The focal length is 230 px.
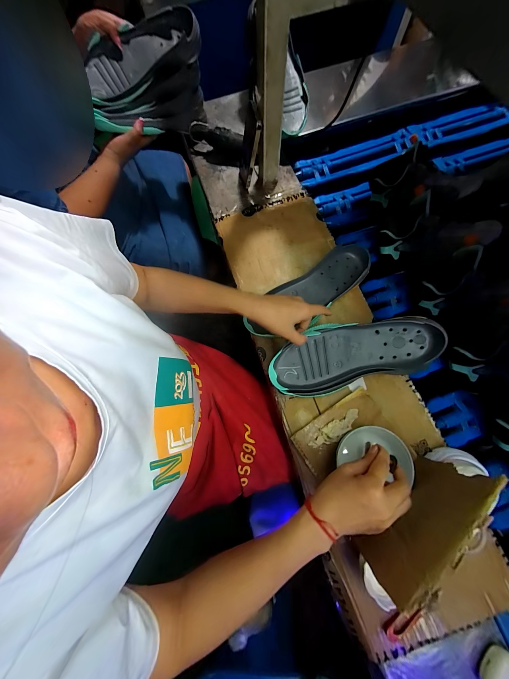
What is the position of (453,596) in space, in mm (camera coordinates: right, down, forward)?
(309, 399, 358)

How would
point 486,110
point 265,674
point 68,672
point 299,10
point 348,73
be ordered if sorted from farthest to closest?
point 348,73, point 486,110, point 265,674, point 299,10, point 68,672

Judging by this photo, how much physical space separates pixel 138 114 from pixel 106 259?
52.6cm

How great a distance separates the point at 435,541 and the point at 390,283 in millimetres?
467

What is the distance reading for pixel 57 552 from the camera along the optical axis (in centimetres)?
15.9

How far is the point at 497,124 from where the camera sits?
0.686 m

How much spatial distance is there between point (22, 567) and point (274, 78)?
0.663 meters

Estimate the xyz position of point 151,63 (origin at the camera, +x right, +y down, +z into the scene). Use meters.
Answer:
(-0.227, -0.605, 0.507)

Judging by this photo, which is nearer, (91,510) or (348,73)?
(91,510)

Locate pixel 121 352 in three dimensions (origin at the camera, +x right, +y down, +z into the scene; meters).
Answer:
(-0.129, 0.012, 0.225)

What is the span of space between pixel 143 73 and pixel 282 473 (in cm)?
91.2

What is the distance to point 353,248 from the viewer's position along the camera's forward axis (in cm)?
48.9

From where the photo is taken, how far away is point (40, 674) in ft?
0.468

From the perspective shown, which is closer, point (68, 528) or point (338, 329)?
point (68, 528)

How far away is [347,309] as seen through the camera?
48.8 cm

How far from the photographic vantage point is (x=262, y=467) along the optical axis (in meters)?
0.460

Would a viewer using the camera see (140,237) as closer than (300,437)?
No

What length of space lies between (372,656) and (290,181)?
0.930 metres

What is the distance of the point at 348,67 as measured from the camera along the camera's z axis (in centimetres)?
104.8

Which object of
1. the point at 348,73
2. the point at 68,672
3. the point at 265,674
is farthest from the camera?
the point at 348,73

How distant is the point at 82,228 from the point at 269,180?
1.578 ft

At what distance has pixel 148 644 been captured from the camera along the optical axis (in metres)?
0.211

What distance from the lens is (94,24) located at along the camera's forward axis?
0.475 meters
